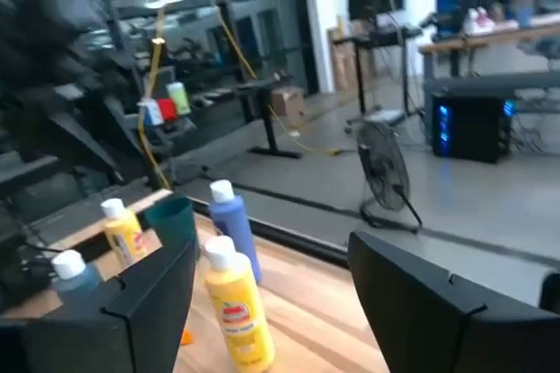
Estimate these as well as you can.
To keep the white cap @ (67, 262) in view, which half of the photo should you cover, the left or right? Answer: right
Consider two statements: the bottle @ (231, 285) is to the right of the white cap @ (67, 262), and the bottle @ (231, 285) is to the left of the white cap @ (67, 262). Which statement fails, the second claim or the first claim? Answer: the second claim
